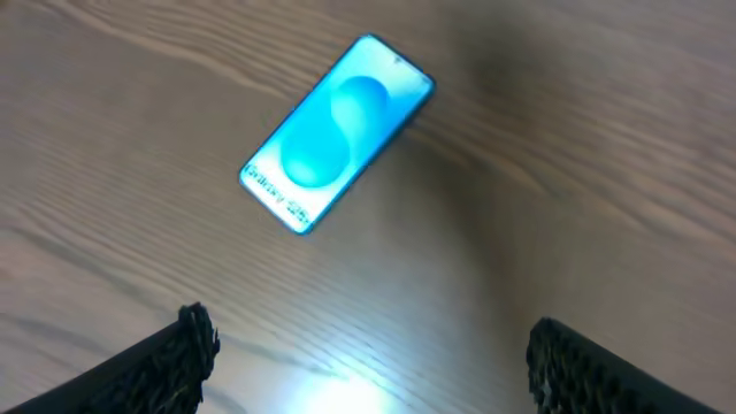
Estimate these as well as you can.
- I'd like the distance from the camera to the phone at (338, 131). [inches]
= 11.5
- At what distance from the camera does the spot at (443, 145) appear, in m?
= 0.290
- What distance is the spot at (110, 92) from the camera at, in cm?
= 32.8
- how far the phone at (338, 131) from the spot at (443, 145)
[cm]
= 8.2
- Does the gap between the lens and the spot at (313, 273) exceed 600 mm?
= No
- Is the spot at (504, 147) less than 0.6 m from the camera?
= Yes
